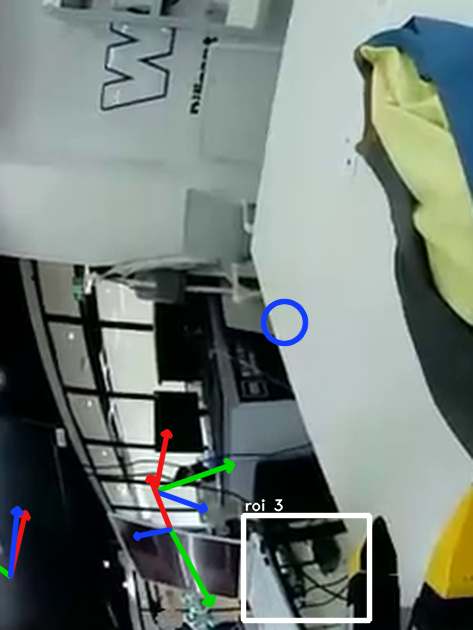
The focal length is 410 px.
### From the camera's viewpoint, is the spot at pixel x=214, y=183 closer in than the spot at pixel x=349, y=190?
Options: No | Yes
No

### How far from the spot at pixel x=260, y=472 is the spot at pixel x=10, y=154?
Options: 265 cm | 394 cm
265 cm

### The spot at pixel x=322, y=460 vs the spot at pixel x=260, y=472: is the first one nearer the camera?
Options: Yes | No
Yes

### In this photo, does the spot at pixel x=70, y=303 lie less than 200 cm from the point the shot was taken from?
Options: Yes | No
No

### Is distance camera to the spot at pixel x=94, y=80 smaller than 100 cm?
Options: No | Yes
No

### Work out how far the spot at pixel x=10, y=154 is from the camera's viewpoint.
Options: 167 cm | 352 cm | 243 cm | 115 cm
243 cm

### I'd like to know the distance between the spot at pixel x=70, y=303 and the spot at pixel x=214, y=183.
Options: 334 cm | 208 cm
208 cm

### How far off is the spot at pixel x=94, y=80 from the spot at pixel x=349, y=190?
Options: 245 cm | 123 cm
245 cm

